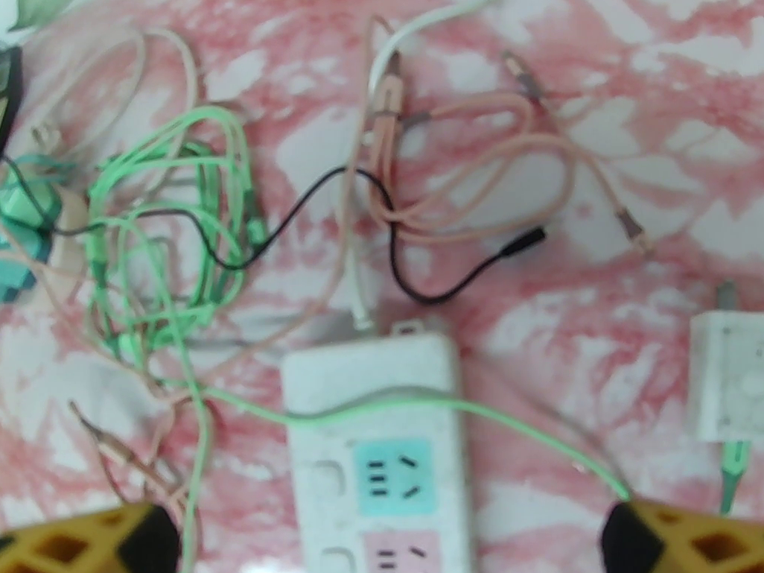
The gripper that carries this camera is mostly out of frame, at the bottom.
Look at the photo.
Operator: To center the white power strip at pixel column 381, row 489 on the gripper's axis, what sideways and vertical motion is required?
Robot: You'd move 0.6 cm to the left and 8.0 cm down.
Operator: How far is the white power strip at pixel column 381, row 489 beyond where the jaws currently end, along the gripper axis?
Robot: 8.7 cm from the fingertips.
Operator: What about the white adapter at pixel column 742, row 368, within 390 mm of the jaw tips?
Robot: yes
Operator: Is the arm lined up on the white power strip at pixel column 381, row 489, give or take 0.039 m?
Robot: no
